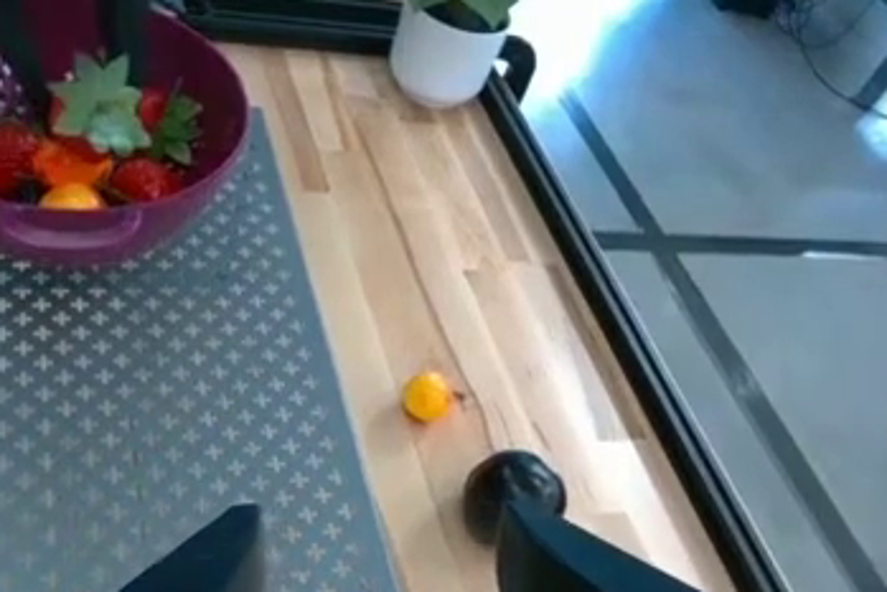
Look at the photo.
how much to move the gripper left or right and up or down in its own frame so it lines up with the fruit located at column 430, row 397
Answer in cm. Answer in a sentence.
It's 5.8 cm to the right and 12.5 cm down.
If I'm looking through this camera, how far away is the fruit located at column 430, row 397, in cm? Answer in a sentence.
I'd estimate 52.8 cm.
